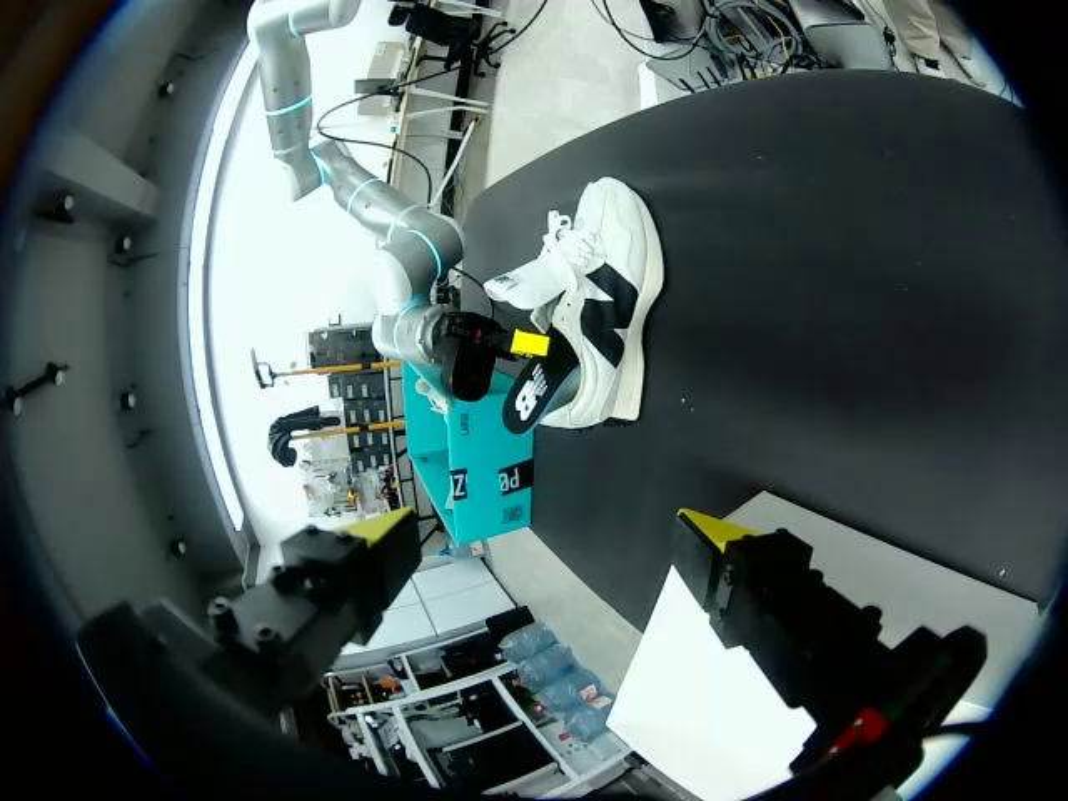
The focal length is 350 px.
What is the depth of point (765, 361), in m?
0.26
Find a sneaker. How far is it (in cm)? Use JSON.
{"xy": [598, 267], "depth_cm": 33.5}
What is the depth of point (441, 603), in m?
2.71
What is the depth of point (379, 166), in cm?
254.2
